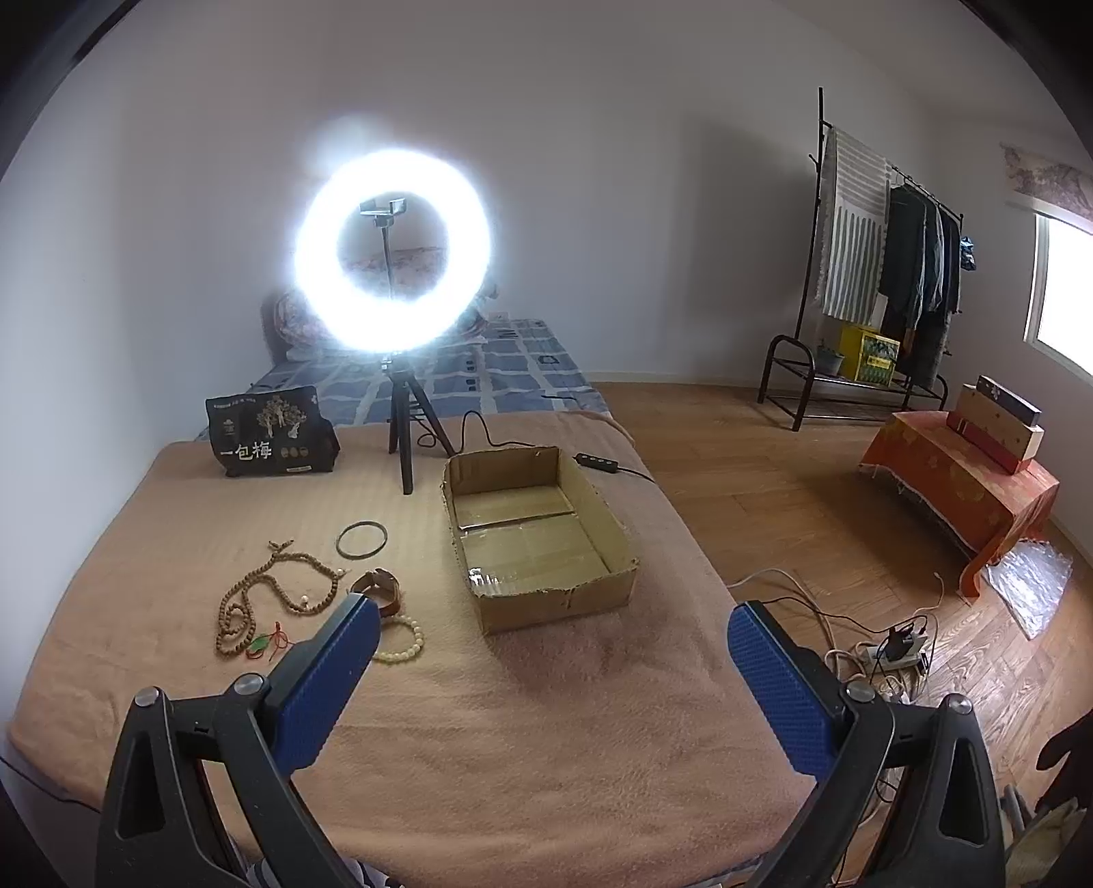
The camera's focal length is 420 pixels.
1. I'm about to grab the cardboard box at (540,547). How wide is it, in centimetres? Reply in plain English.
Edge to edge, the cardboard box at (540,547) spans 18.9 centimeters.
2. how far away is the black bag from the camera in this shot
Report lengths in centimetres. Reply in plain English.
Along the camera's viewing axis, the black bag is 58.2 centimeters out.
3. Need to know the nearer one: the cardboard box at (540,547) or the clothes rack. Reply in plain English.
Out of the cardboard box at (540,547) and the clothes rack, closest to the camera is the cardboard box.
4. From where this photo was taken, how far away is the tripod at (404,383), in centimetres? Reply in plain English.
The camera sees the tripod at (404,383) at a depth of 58.0 centimeters.
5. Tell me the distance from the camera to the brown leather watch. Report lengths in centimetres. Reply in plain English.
The distance between the lens and the brown leather watch is 42.9 centimeters.
